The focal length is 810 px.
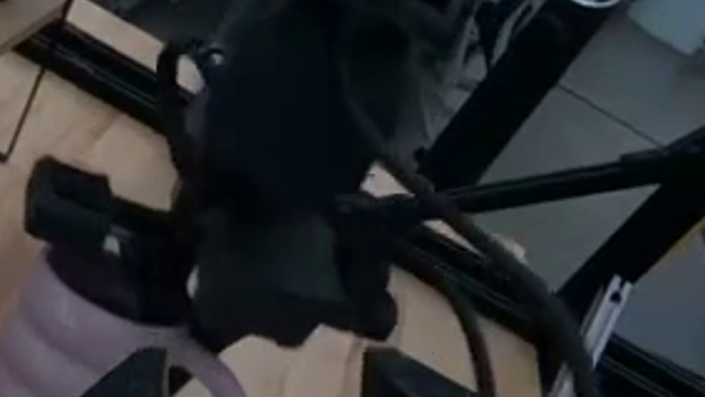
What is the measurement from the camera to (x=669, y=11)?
561.0 centimetres

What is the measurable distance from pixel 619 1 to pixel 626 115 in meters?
3.23

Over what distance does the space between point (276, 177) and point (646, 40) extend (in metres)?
5.81

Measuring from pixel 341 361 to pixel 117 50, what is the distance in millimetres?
422

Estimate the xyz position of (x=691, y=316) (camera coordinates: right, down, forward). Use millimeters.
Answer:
(1275, 461, 3348)

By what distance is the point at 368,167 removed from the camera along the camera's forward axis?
0.28 m

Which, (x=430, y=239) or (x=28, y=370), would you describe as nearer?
(x=28, y=370)

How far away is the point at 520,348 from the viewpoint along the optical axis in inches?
32.64

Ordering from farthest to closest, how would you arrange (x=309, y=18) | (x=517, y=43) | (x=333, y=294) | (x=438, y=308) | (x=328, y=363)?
(x=517, y=43)
(x=438, y=308)
(x=328, y=363)
(x=333, y=294)
(x=309, y=18)

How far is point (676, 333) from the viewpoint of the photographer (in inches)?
124.02

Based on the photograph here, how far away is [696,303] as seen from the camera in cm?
345.2

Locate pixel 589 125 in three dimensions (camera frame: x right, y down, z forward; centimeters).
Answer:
(118.0, -36.6, 444.4)

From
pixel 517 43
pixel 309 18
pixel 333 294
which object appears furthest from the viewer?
pixel 517 43

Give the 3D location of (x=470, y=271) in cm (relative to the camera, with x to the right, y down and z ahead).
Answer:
(11.6, 7.6, 85.9)

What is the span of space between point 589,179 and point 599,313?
0.429 feet

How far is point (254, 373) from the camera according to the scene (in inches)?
23.30

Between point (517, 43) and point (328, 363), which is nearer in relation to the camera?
point (328, 363)

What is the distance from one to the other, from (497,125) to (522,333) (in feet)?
3.80

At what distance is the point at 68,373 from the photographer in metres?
0.33

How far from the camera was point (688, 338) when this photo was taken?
3172 millimetres

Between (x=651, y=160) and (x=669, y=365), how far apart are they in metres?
0.27

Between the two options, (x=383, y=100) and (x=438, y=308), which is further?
(x=438, y=308)

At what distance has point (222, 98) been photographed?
0.27 metres
